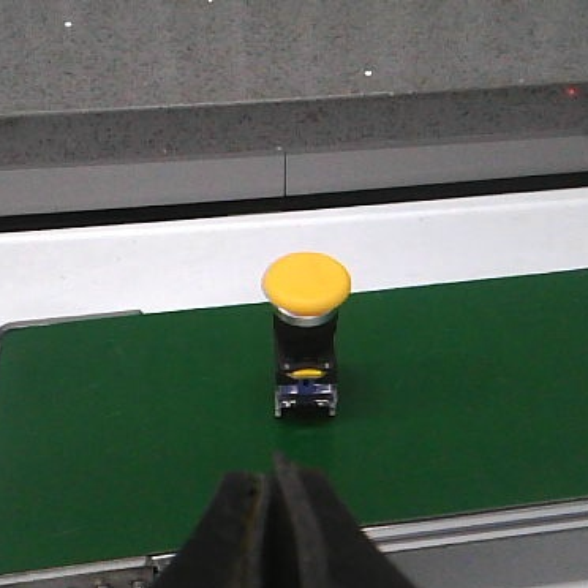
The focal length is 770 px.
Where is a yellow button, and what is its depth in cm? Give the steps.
Location: (302, 283)
Endpoints: (263, 283), (350, 283)
Apparent span = 350 - 263 = 87 px
Real span ~ 3.7 cm
Depth = focal length * real span / apparent span = 770 * 3.7 / 87 = 32.7 cm
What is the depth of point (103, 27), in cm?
63.8
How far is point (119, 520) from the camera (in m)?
0.333
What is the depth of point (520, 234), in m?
0.588
